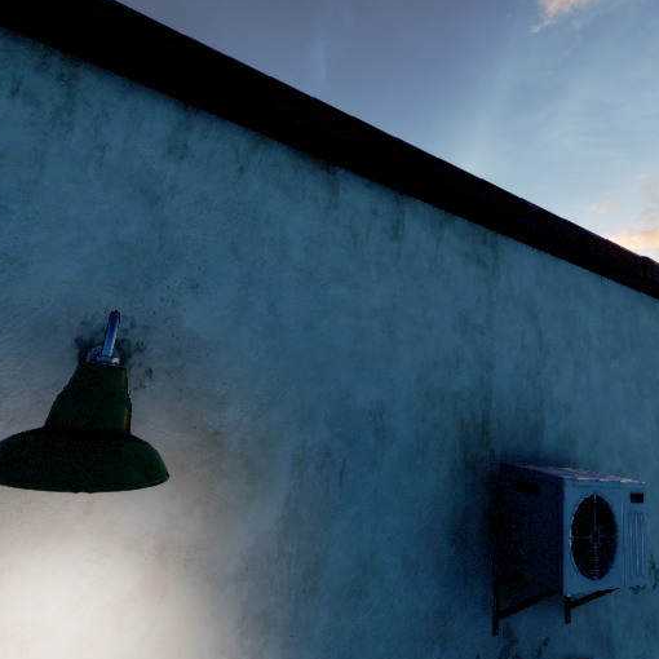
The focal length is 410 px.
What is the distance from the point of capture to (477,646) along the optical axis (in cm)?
239

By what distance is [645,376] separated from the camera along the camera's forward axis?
3530mm

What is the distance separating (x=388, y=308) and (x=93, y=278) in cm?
144

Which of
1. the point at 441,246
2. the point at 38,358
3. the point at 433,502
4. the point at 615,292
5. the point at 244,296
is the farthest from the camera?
the point at 615,292

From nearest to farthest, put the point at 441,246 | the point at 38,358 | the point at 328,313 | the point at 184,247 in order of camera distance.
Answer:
the point at 38,358 < the point at 184,247 < the point at 328,313 < the point at 441,246

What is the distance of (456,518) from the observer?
2.40 m

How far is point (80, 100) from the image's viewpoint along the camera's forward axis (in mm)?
1593

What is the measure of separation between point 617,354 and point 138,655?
359 cm

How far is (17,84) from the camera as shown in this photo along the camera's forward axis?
1.49 m

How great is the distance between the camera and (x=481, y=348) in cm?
262

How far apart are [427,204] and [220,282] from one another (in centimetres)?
138

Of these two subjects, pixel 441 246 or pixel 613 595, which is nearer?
pixel 441 246

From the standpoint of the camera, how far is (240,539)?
1.79 m

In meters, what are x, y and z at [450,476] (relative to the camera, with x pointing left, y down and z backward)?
(-0.67, 0.81, -2.40)

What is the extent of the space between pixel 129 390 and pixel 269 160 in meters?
1.25

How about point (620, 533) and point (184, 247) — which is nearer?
point (184, 247)

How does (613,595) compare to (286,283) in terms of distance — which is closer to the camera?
(286,283)

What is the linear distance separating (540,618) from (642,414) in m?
1.80

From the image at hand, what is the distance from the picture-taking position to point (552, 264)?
3.06 m

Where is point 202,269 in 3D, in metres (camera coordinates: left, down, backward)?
(0.57, -0.27, -1.79)

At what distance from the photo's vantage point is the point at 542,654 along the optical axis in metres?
2.64

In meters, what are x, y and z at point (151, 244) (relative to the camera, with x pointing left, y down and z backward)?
(0.75, -0.36, -1.69)

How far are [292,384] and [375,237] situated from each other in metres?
0.94
